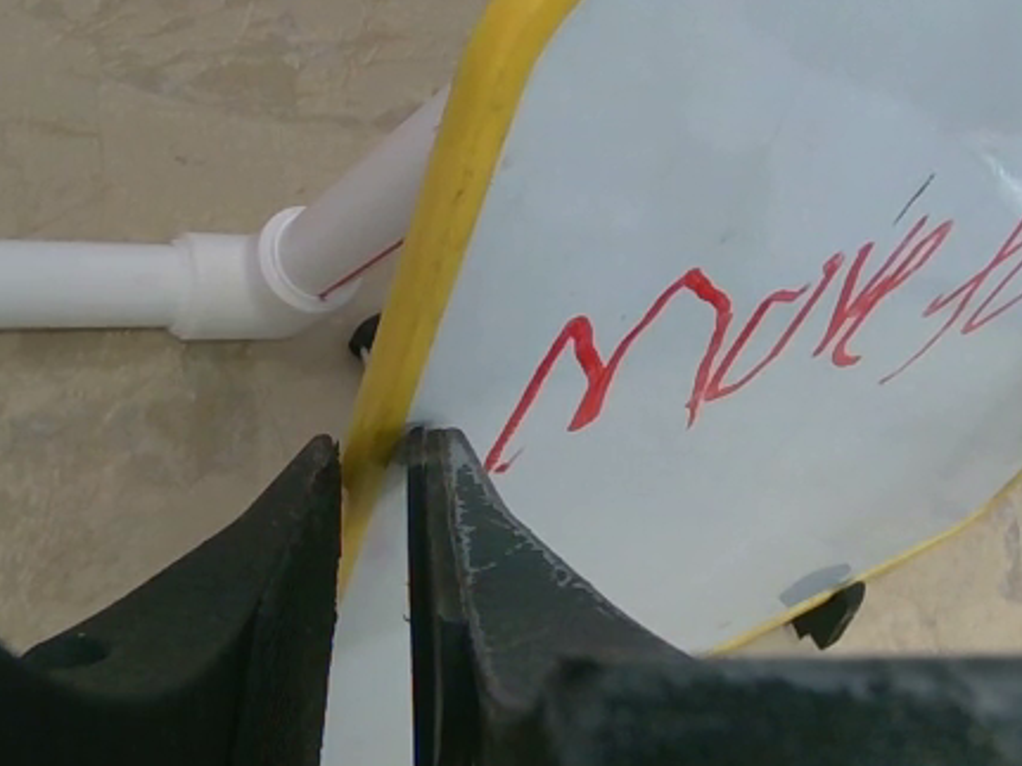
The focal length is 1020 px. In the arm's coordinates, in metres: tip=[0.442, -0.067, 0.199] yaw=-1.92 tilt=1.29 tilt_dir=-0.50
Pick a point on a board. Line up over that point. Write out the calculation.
Board: pixel (866, 86)
Where the gripper would land: (390, 446)
Offset right in the image ≈ 0.048 m
Offset up in the image ≈ 0.045 m
Image right, in the arm's axes = (cos(yaw), sin(yaw)) = (cos(-1.92), sin(-1.92)) = (-0.342, -0.940)
Image up, in the arm's axes = (-sin(yaw), cos(yaw)) = (0.940, -0.342)
Move = offset right × image right + offset up × image up = 0.048 × (-0.342, -0.940) + 0.045 × (0.940, -0.342) = (0.026, -0.061) m
Target = tip + move = (0.442, -0.067) + (0.026, -0.061) = (0.468, -0.128) m
Length of the move = √(0.026² + (-0.061)²) = 0.066 m
Lined up already (within 0.02 m)? 0.066 ≥ 0.02, so no
